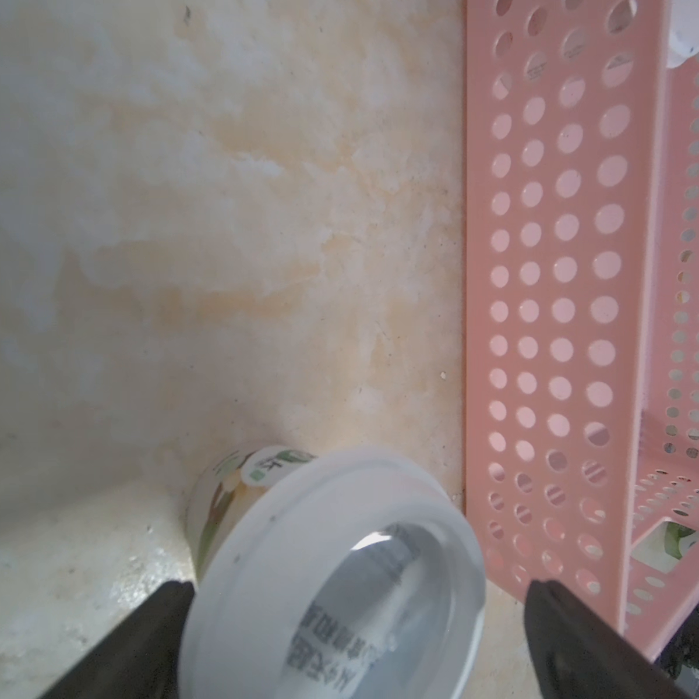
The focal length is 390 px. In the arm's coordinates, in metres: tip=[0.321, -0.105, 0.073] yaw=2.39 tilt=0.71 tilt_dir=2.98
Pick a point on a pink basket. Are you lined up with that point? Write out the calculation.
Pink basket: at (641, 170)
Going straight down, the gripper lands at: (349, 588)
Offset right in the picture ≈ 0.101 m
Offset up in the picture ≈ 0.106 m
Picture right, in the arm's axes = (cos(yaw), sin(yaw)) = (cos(2.39), sin(2.39)) = (-0.731, 0.683)
Picture up, in the arm's axes = (-sin(yaw), cos(yaw)) = (-0.683, -0.731)
Move = offset right × picture right + offset up × picture up = 0.101 × (-0.731, 0.683) + 0.106 × (-0.683, -0.731) = (-0.146, -0.009) m
Target = tip + move = (0.321, -0.105) + (-0.146, -0.009) = (0.175, -0.114) m
Length of the move = √((-0.146)² + (-0.009)²) = 0.146 m
Lined up (within 0.02 m)? 0.146 ≥ 0.02, so no
